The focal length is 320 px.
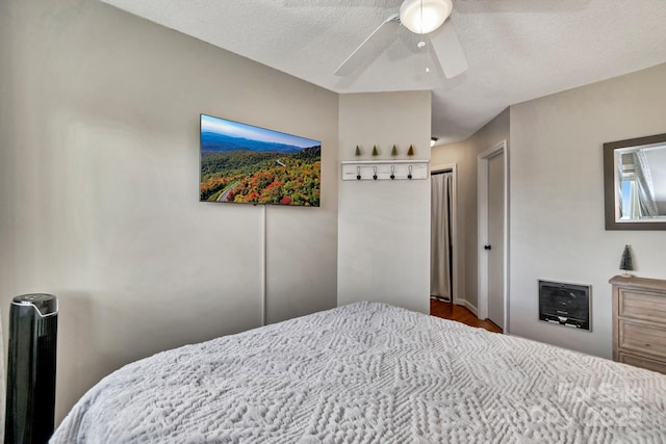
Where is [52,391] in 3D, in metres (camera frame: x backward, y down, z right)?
(-1.39, 0.74, -1.23)

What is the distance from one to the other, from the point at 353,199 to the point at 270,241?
912 mm

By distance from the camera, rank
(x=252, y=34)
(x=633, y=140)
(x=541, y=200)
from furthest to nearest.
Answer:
(x=541, y=200)
(x=633, y=140)
(x=252, y=34)

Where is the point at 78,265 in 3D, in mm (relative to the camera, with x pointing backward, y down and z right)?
(-1685, 232, -1350)

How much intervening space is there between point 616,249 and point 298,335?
2693 mm

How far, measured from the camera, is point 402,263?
293cm

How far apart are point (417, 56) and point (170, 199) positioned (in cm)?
196

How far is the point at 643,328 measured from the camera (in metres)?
2.14

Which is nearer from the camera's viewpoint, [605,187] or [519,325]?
[605,187]

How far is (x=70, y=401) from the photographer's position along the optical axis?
1.67 meters

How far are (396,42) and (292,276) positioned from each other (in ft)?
6.23

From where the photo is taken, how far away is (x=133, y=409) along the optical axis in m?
0.92

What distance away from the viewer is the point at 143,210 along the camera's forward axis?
189cm

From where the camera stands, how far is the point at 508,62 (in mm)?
2371

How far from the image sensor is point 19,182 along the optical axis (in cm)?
153

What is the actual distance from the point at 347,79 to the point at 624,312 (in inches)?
106

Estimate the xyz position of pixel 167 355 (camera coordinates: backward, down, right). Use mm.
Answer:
(-1285, 539, -672)

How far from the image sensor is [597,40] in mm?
2057

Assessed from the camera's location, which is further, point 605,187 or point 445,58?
point 605,187

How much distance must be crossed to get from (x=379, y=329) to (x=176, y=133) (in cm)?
172

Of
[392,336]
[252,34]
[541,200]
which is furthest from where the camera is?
[541,200]

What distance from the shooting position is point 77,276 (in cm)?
168
